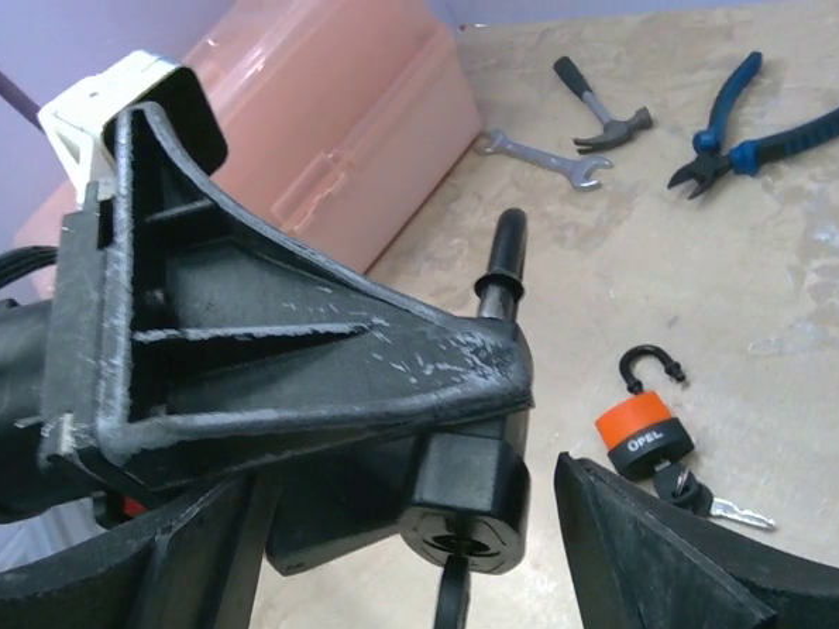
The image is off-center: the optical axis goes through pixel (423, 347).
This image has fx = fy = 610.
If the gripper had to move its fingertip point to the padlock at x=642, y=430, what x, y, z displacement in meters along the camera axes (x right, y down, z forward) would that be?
(0.129, 0.023, 0.207)
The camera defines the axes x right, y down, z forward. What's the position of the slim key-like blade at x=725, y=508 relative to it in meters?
(0.165, 0.088, 0.331)
